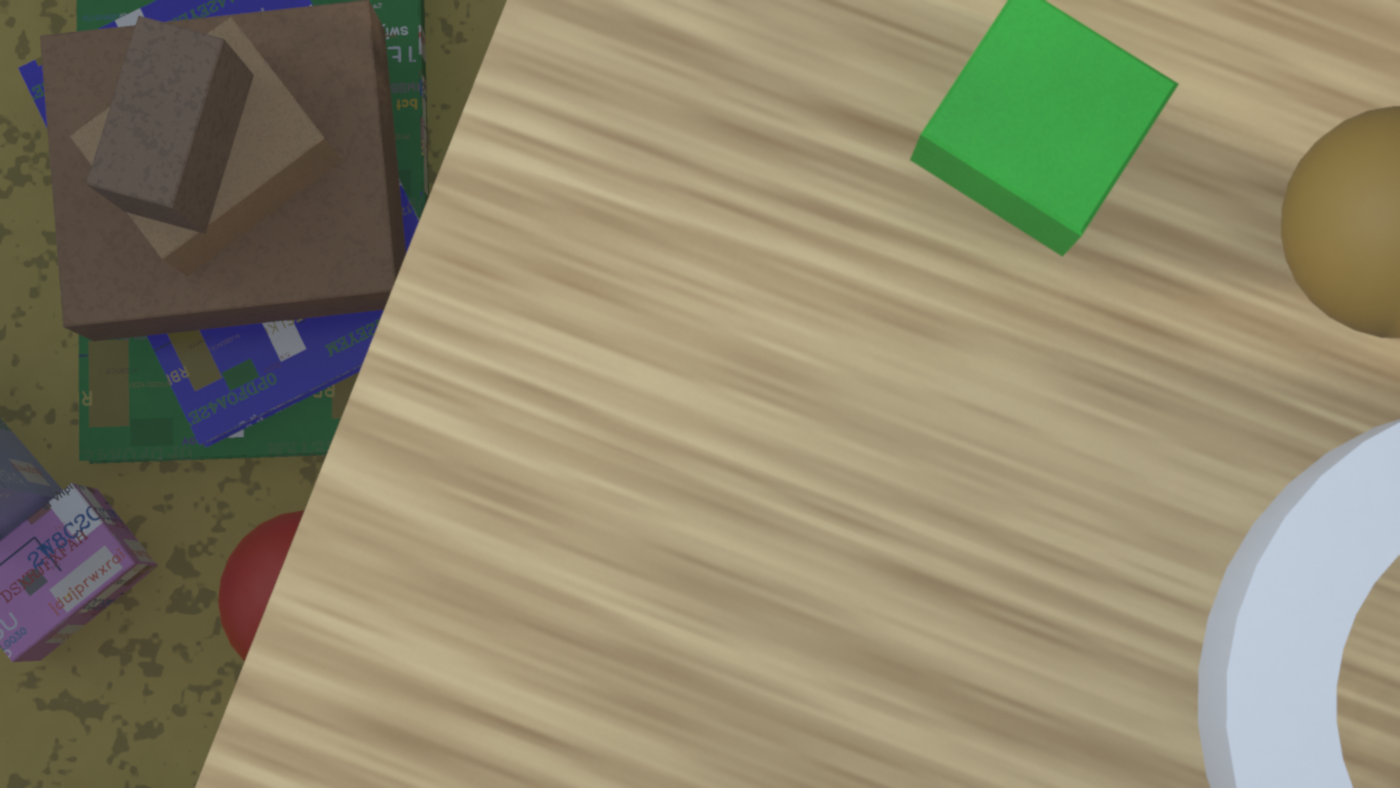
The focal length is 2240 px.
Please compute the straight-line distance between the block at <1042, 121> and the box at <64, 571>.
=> Approx. 69cm.
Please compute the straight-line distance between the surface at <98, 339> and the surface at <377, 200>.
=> Approx. 15cm.
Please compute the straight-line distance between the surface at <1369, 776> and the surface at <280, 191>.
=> Approx. 63cm.
